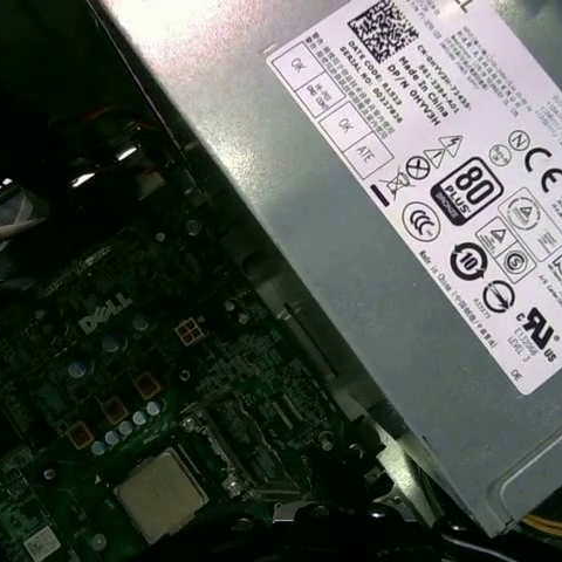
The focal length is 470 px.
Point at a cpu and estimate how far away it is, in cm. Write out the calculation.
Position in the image: (162, 493)
Edges: (130, 516), (193, 474)
Span in the image = √((193 - 130)² + (516 - 474)²) = 76 px
Physical span ≈ 3.3 cm
Distance from the camera = focal length · physical span / span in the image = 470 · 3.3 / 76 = 20.4 cm
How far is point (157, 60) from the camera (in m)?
0.086
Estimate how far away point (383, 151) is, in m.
0.085
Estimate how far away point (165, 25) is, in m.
0.087
